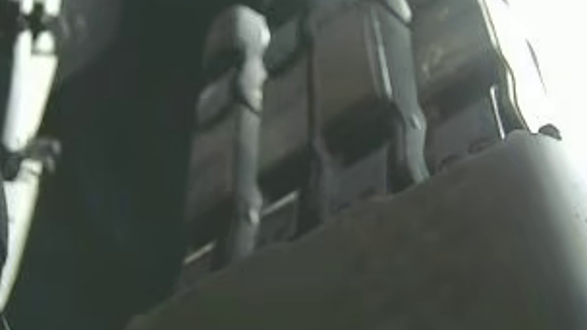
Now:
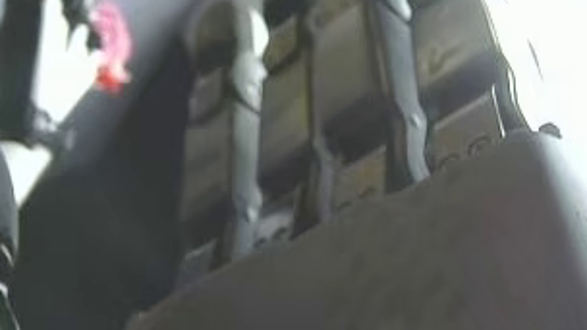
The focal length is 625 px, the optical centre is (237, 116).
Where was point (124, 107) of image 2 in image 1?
out of view
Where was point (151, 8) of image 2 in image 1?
out of view
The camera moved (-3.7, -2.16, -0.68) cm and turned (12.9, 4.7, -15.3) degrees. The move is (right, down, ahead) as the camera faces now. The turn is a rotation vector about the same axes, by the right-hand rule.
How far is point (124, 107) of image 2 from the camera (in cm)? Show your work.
In image 1: out of view, so can't triangulate
Depth by eye ~ 71.3 cm
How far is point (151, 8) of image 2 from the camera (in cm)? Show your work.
In image 1: out of view, so can't triangulate
Depth by eye ~ 52.3 cm
